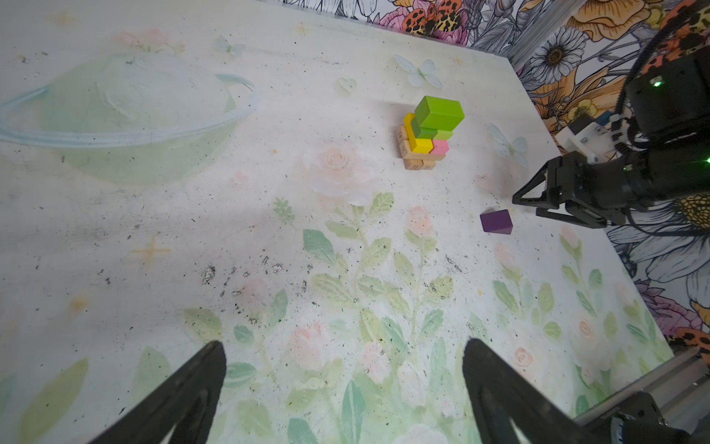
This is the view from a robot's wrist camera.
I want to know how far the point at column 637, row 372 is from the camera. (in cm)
Close to 40.0 cm.

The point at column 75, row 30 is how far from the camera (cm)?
The depth is 32.0 cm.

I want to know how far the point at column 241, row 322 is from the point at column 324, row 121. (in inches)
My estimate is 11.2 in.

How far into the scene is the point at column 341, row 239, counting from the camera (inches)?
Looks like 12.8 in.

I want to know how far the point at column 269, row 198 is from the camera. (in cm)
About 31.5 cm from the camera.

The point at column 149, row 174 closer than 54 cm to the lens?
yes

